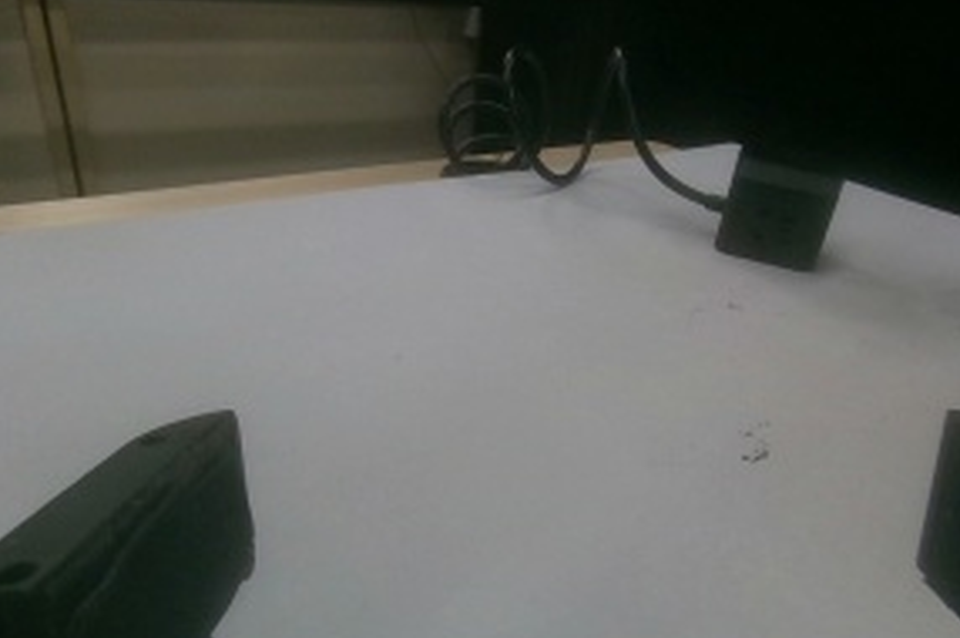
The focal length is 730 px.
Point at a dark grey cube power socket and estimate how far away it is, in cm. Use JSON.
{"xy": [780, 209], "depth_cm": 41.1}
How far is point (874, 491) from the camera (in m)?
0.253
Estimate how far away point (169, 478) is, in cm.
7.6
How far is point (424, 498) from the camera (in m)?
0.220
